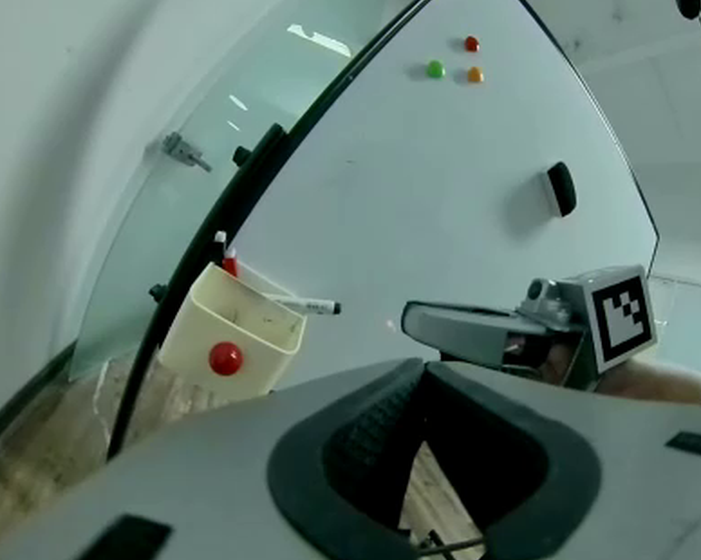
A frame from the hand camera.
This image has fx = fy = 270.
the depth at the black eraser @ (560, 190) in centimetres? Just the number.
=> 40.0
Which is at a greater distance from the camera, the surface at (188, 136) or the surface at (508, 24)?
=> surface at (188, 136)
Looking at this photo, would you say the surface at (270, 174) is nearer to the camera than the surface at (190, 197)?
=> Yes
